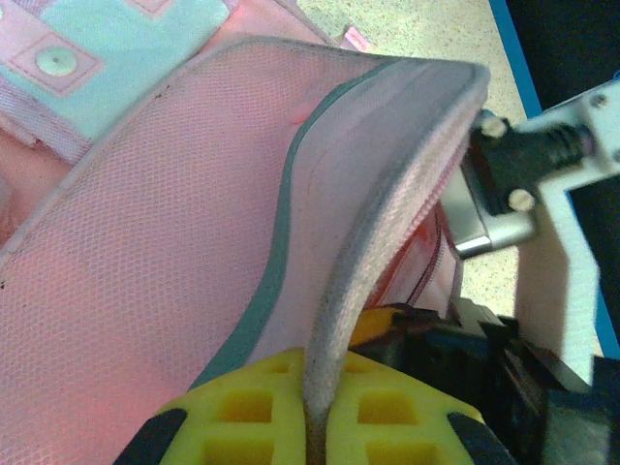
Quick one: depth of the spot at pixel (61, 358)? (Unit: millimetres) Its depth is about 138 millimetres.
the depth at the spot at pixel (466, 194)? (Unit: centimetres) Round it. I'd estimate 11 centimetres.
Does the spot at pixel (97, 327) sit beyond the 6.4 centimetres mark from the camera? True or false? True
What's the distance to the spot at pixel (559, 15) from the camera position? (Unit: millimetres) About 509 millimetres from the camera.
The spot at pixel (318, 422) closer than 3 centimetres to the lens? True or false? False
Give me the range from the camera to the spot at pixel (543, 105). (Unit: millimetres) Estimated at 541 millimetres.
